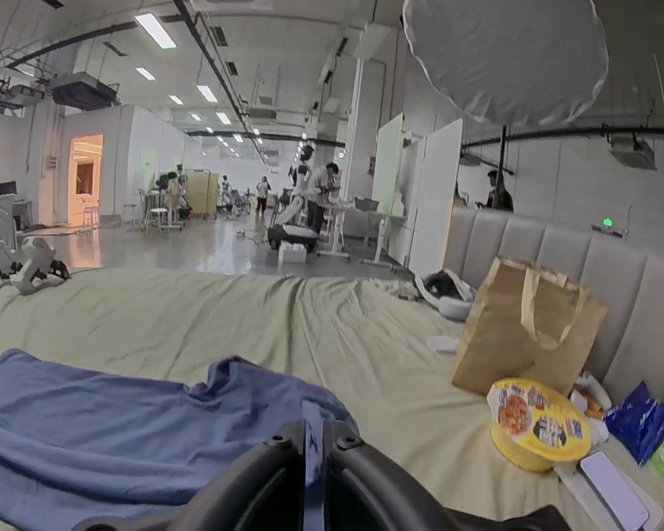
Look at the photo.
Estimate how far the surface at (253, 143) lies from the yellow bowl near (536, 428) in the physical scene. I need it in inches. approximately 299.3 inches
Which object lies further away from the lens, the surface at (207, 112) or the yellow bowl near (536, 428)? the surface at (207, 112)
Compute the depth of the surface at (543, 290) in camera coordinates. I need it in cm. approximately 36.5 centimeters
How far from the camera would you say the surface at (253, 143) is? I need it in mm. approximately 6779 millimeters
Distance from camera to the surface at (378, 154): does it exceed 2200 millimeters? yes
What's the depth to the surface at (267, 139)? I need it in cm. approximately 683.8 centimeters
